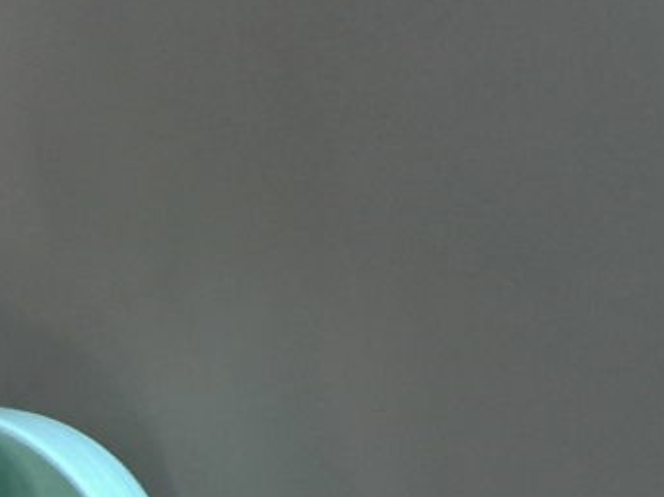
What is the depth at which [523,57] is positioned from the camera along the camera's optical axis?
26.4cm

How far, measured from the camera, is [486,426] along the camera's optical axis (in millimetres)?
278

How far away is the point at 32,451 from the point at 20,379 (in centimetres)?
6.4

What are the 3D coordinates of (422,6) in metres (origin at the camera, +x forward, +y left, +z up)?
(0.272, -0.028, 0.075)

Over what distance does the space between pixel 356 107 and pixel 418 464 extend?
0.371 feet

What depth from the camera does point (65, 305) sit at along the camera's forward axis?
1.044 ft

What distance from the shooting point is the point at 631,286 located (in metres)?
0.26

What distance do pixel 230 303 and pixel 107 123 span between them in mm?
75

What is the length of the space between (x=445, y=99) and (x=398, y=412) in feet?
0.32

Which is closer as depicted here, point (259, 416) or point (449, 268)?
point (449, 268)

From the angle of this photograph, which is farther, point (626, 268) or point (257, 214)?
point (257, 214)

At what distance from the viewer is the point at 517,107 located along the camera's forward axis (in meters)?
0.27

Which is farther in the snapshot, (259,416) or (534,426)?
(259,416)

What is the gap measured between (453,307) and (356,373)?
0.04 meters

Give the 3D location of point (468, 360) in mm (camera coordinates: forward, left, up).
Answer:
(278, -42, -34)

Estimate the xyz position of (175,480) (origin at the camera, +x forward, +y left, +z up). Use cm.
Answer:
(31.1, 5.2, -7.8)

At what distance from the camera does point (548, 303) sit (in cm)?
26.9

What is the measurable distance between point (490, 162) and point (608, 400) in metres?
0.08

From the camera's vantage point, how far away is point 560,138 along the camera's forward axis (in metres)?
0.26

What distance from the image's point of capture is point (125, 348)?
312mm

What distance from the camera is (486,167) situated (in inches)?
10.66
